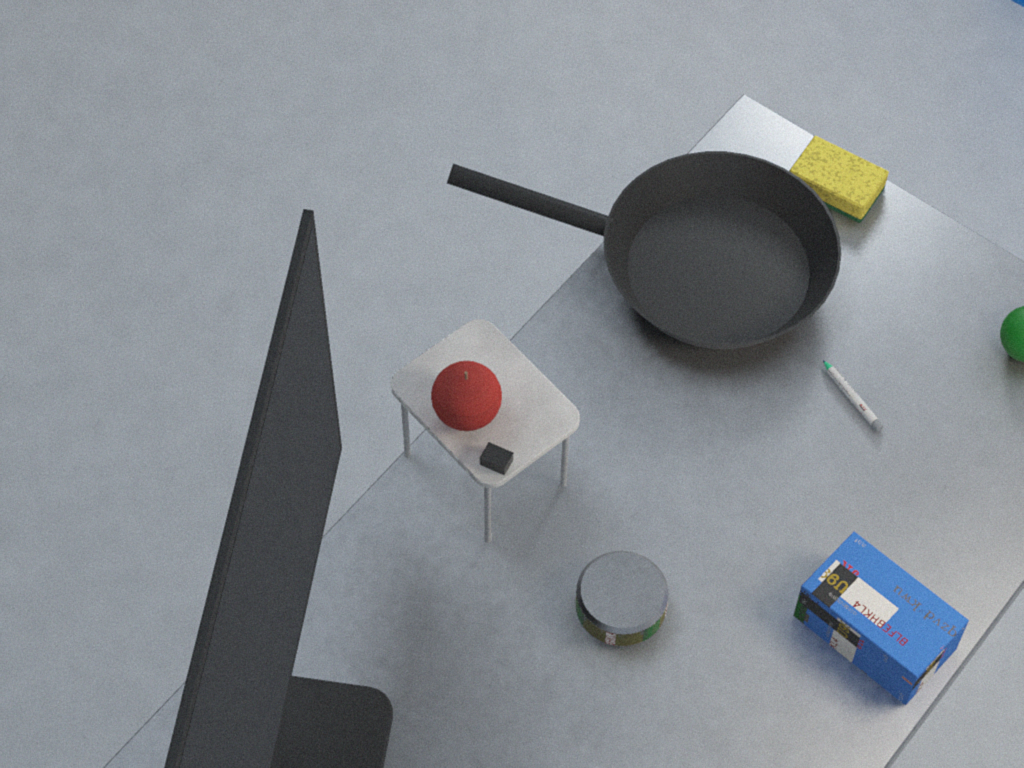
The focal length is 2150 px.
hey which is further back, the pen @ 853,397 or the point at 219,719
the pen @ 853,397
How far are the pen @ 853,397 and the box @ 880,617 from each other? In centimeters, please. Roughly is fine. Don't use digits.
twenty-seven centimetres
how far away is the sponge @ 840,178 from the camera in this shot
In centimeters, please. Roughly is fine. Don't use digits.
two hundred twenty-three centimetres
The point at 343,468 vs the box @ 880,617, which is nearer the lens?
the box @ 880,617
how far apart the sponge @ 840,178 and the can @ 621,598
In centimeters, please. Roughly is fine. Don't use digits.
fifty-four centimetres
